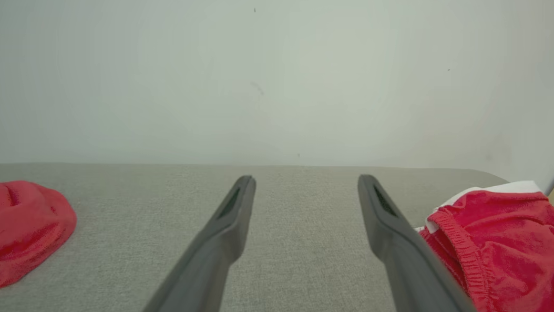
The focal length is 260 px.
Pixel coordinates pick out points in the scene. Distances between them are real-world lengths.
distance between the point at (77, 176) and the point at (326, 169):
356 millimetres
lens-to-point at (458, 80) distance:
720 millimetres
the point at (510, 258) camera range:
203 millimetres
spatial distance the point at (177, 82) to the point at (195, 159):
191 millimetres
the point at (77, 176) z distance from camera:
345 millimetres
